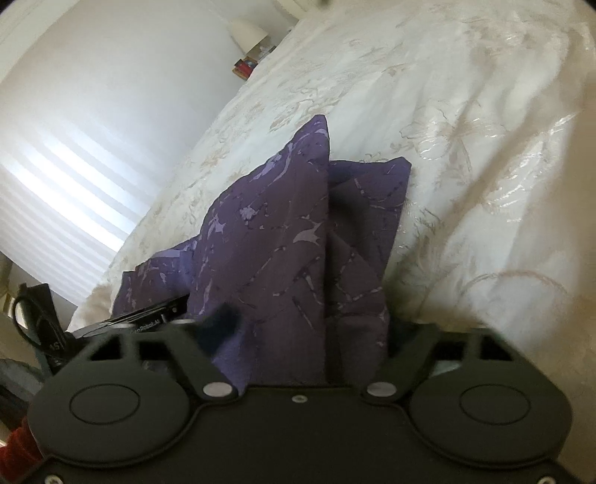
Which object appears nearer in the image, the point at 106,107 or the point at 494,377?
the point at 494,377

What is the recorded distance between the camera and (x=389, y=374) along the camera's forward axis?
64mm

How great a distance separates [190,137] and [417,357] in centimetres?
171.6

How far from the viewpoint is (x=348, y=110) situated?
27.1 centimetres

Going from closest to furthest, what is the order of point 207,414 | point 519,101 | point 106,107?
point 207,414
point 519,101
point 106,107

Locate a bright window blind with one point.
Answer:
[56, 208]

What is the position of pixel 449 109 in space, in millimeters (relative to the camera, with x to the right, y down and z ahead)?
(100, -95, 157)

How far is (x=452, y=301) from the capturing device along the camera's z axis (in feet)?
0.355

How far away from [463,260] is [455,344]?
50mm

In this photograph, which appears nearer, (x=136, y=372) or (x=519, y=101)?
(x=136, y=372)

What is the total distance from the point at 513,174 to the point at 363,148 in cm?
13.7

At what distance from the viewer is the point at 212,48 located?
1.363m

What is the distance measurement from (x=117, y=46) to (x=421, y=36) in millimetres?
1798

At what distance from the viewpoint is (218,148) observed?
575 millimetres

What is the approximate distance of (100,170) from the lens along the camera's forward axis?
1.210m

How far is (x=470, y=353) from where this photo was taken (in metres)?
0.067

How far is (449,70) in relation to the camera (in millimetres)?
176

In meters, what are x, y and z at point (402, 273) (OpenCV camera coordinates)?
(0.049, 0.014, 0.135)
